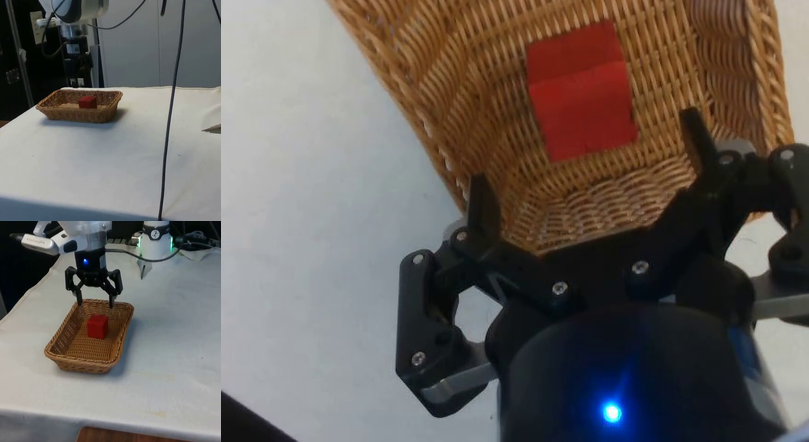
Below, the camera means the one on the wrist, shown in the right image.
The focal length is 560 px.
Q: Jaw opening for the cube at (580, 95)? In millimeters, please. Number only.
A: 50
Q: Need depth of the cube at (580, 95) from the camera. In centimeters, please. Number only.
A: 28.1
